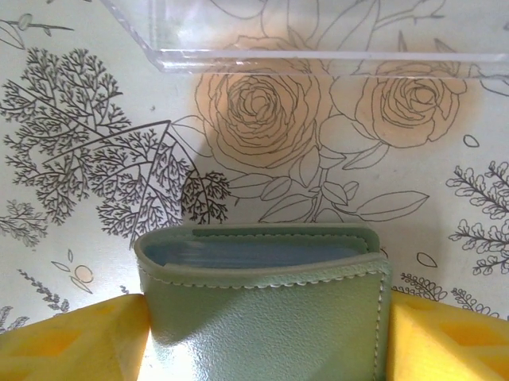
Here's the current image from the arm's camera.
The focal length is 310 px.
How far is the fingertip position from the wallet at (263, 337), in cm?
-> 1.5 cm.
